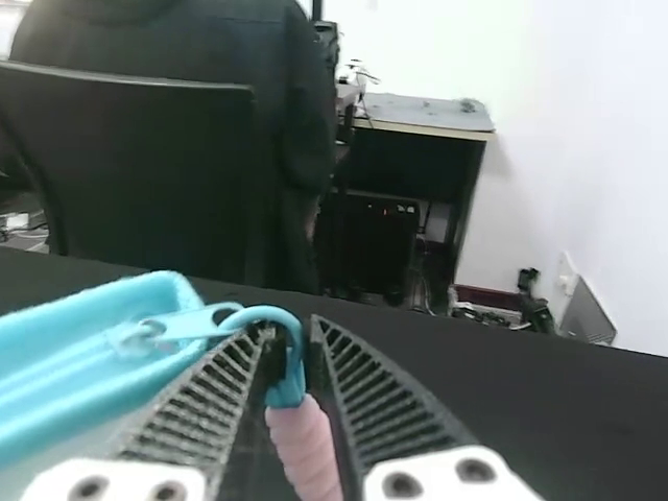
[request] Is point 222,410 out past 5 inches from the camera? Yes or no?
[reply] no
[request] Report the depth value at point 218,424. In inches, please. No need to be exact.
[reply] In camera coordinates, point 218,424 has a depth of 3 inches.
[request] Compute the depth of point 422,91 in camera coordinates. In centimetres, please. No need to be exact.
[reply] Point 422,91 is at a depth of 163 centimetres.
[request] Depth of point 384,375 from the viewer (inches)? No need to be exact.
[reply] Point 384,375 is at a depth of 4 inches.
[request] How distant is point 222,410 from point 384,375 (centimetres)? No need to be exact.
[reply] The distance separating point 384,375 and point 222,410 is roughly 3 centimetres.
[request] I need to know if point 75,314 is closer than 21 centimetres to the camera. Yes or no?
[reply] yes
